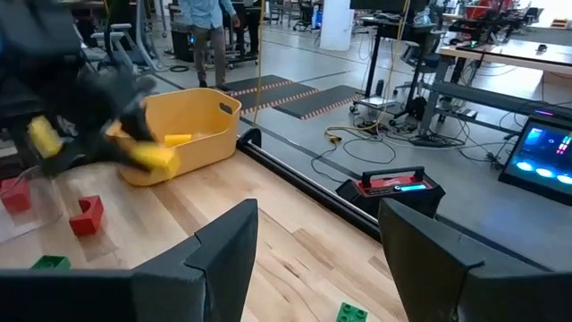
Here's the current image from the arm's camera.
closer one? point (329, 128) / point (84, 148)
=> point (84, 148)
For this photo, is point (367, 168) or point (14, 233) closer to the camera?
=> point (14, 233)
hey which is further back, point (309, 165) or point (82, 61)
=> point (309, 165)
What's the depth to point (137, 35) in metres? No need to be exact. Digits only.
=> 3.0
